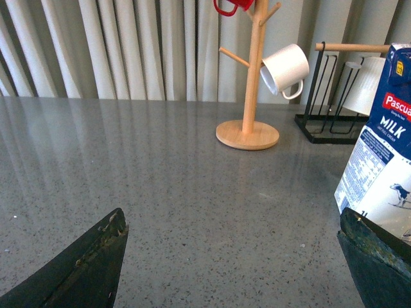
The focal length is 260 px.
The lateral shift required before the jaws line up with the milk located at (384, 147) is 17.4cm to the right.
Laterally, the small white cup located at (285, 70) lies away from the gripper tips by 12.8cm to the right.
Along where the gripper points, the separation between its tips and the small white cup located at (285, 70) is 36.9cm.
